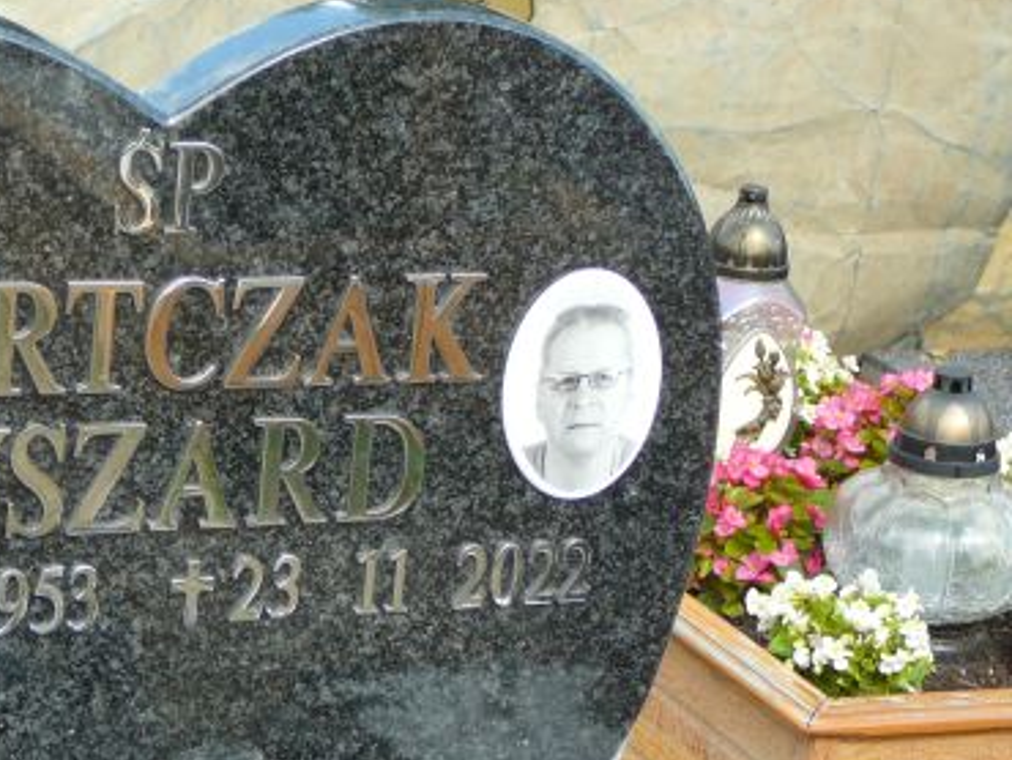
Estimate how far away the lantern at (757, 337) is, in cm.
395.2
